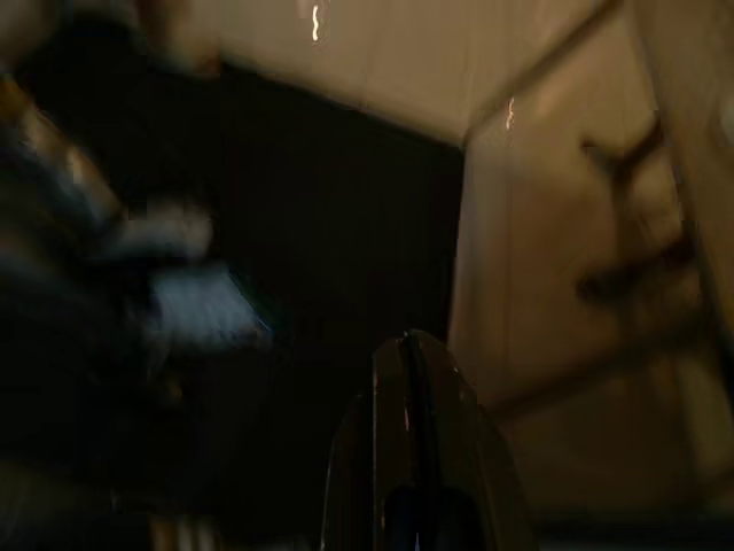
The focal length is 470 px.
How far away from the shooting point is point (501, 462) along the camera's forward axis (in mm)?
76

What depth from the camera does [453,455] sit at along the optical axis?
0.071 metres

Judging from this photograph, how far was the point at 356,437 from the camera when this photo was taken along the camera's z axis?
79 millimetres

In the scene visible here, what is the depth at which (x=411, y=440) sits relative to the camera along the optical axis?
0.074 m

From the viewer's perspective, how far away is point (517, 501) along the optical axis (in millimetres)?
70

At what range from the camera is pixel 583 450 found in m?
0.864

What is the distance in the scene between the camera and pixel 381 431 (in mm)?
77

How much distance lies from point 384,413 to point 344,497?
15 mm

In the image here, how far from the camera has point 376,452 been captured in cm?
7.4

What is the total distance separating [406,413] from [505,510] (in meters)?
0.021

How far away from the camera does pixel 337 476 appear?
0.250 feet

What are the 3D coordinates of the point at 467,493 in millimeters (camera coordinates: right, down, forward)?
(15, 32, 66)

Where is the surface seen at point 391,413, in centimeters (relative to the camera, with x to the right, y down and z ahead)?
(0.4, 2.5, 8.0)

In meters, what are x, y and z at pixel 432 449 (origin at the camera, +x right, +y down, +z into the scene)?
(0.010, 0.028, 0.071)
